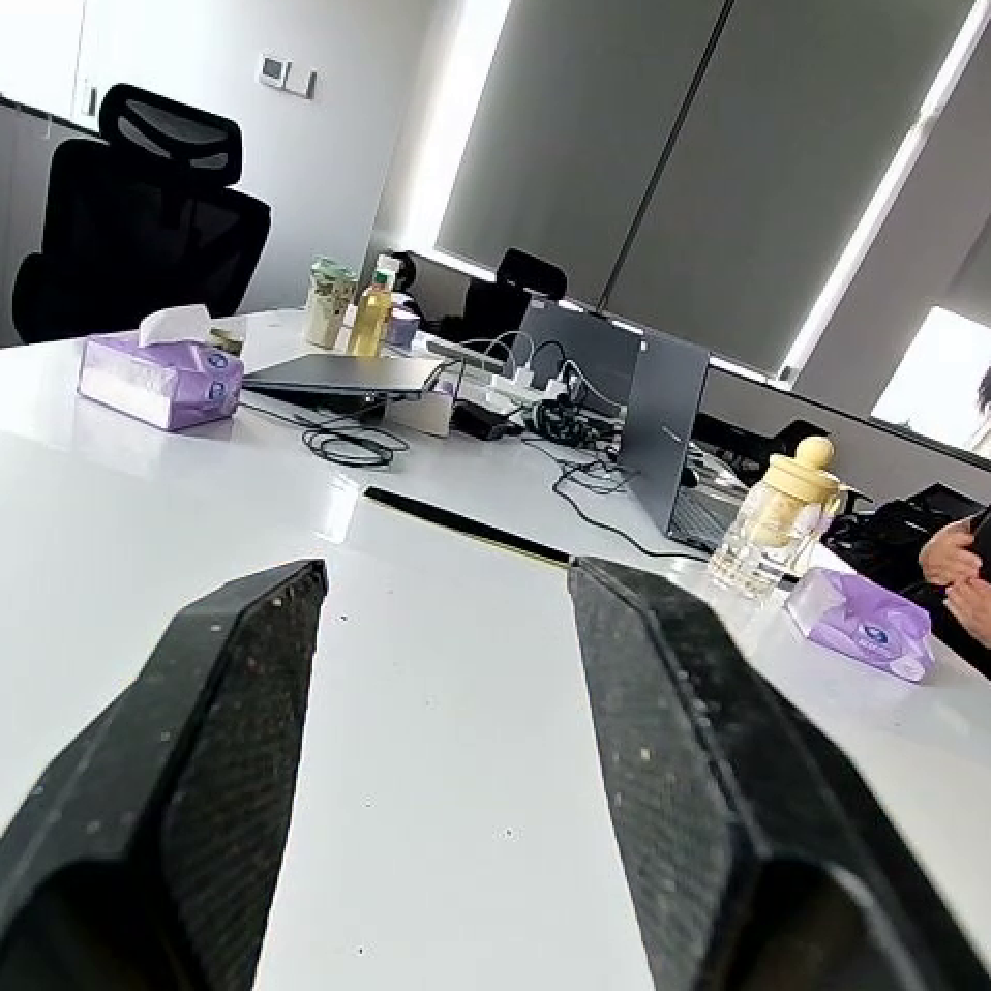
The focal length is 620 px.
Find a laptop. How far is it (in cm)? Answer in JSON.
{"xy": [692, 520], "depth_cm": 89.9}
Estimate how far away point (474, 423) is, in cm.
95.9
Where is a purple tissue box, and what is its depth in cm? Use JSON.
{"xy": [176, 385], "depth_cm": 56.2}
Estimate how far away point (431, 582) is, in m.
0.485
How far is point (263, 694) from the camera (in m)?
0.075
